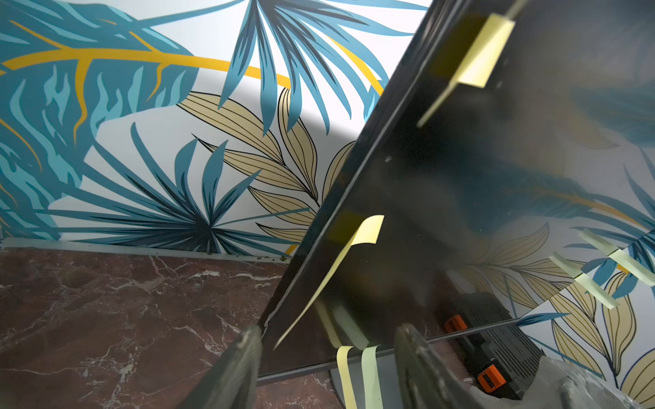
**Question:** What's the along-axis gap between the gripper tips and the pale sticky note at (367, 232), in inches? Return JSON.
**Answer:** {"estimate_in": 1.7}

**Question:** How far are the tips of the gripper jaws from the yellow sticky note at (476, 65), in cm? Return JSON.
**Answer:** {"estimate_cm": 11.2}

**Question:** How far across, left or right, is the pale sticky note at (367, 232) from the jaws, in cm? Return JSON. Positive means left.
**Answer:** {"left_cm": -2.2}

